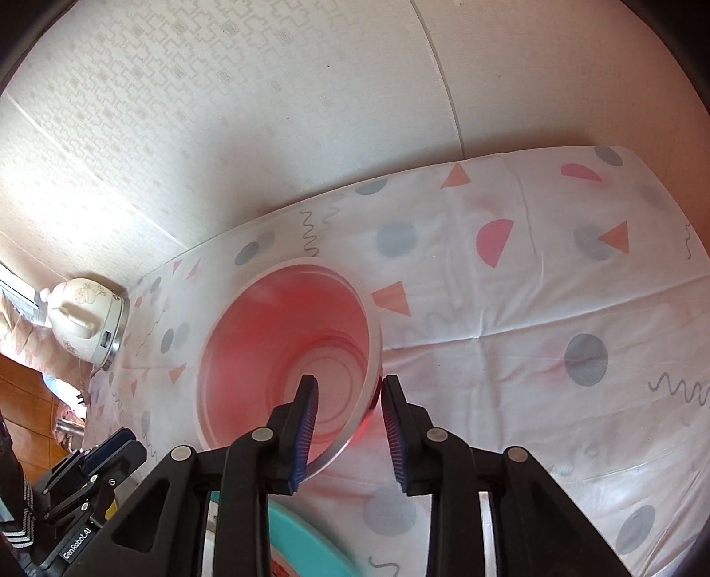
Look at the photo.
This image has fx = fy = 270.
Which one is less deep in the scene, the spot at pixel <469, 350> or the red bowl at <289, 355>?
A: the spot at pixel <469, 350> B: the red bowl at <289, 355>
-> A
Is the spot at pixel <504, 420> farther from the camera than the spot at pixel <394, 366>, or is it the other way around?
A: the spot at pixel <504, 420> B: the spot at pixel <394, 366>
-> B
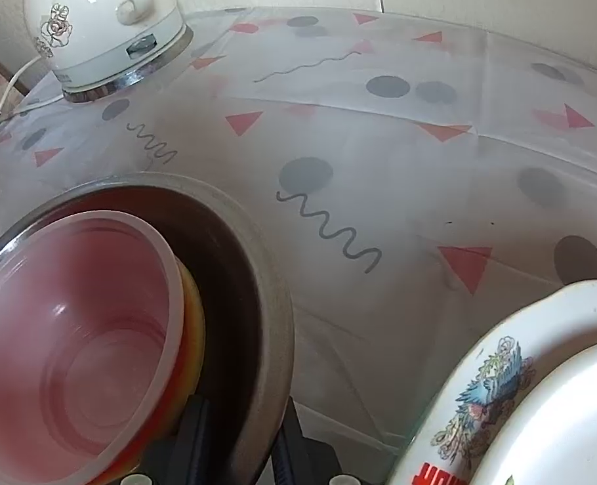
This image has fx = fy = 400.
Which one is less deep in the scene, the spot at pixel <313, 193> or the spot at pixel <129, 144>?
A: the spot at pixel <313, 193> B: the spot at pixel <129, 144>
-> A
Is the spot at pixel <246, 226> farther from the camera than the spot at pixel <421, 256>, or is it the other way around?
A: the spot at pixel <421, 256> B: the spot at pixel <246, 226>
-> A
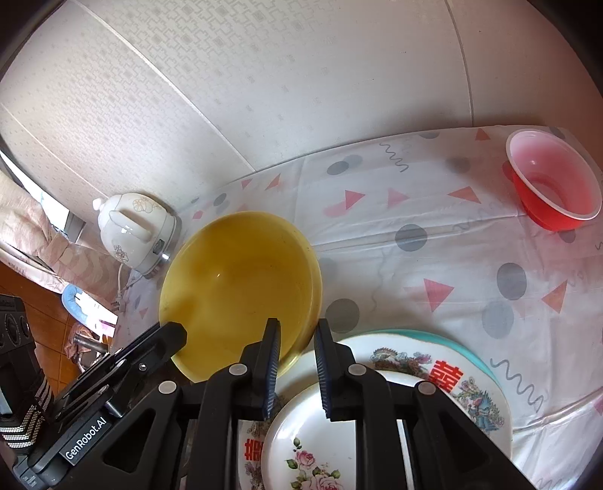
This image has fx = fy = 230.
Which one is less deep in the scene, the spot at pixel <453, 431> or the yellow bowl at <237, 290>?
A: the yellow bowl at <237, 290> B: the spot at pixel <453, 431>
-> B
Is the patterned plastic cloth at <433, 211> farther from the camera than the spot at pixel <179, 129>, or is it the other way around?
A: the spot at pixel <179, 129> B: the patterned plastic cloth at <433, 211>
-> A
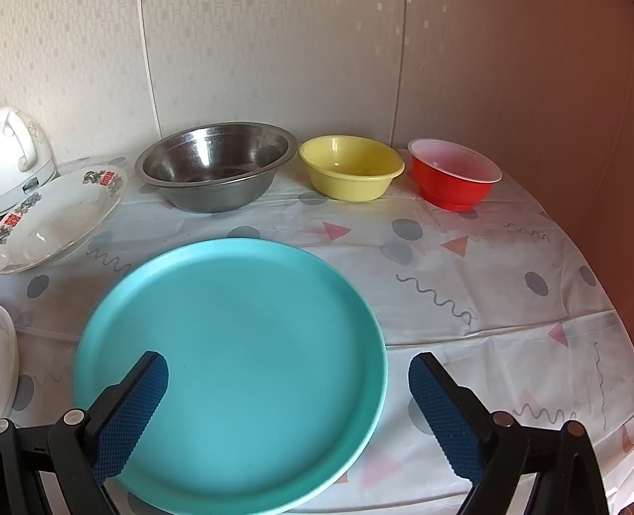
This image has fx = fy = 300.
Which one is less deep in the scene, the bench at <466, 276> or the steel bowl at <216, 168>?
A: the steel bowl B: the bench
-> B
Is the spot at pixel <224, 470> farther from the camera than the teal plate at <235, 340>, or is it the other way around?
A: the teal plate at <235, 340> B: the spot at pixel <224, 470>
-> A
